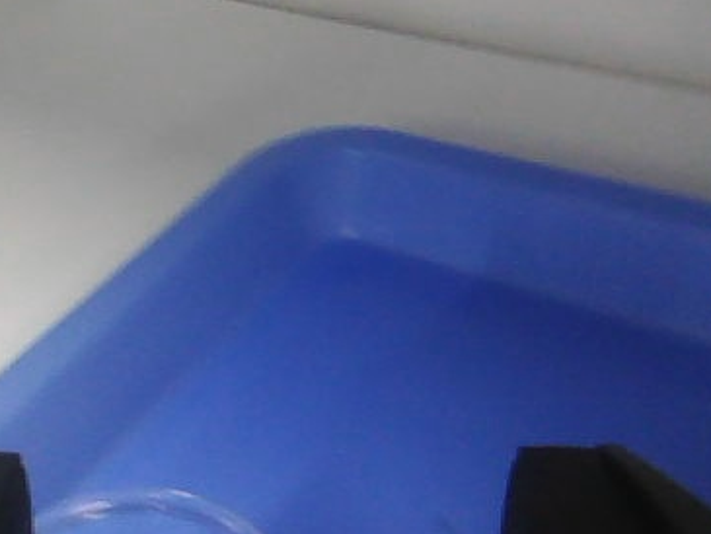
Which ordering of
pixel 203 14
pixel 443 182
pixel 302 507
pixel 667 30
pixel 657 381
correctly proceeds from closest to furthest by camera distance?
pixel 302 507
pixel 657 381
pixel 443 182
pixel 667 30
pixel 203 14

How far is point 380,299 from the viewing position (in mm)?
309

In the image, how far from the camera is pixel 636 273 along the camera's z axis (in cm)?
29.2

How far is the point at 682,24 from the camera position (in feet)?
1.27

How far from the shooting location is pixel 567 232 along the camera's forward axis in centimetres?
29.6

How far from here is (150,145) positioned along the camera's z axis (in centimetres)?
38.1

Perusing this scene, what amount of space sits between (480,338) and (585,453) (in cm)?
18.8

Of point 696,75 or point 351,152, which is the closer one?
point 351,152

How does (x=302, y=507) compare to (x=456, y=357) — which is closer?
(x=302, y=507)

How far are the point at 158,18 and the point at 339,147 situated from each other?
194 millimetres

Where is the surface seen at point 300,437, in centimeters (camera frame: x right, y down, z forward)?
(-1.5, 4.8, 27.0)

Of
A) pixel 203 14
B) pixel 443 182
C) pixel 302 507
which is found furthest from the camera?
pixel 203 14

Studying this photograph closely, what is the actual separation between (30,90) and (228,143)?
0.12 m

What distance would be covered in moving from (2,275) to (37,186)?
0.06 m

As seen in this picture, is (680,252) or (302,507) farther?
(680,252)

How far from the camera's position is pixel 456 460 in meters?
0.26

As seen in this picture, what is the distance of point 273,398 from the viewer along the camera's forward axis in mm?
281

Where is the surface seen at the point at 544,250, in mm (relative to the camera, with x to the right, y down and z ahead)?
(57, -5, 302)

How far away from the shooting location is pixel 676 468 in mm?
258

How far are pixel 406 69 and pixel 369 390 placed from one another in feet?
0.59

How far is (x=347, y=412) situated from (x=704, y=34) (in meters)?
0.22

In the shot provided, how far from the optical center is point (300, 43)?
437 millimetres

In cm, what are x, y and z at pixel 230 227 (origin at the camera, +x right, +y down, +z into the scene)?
(-4.0, -1.3, 30.5)
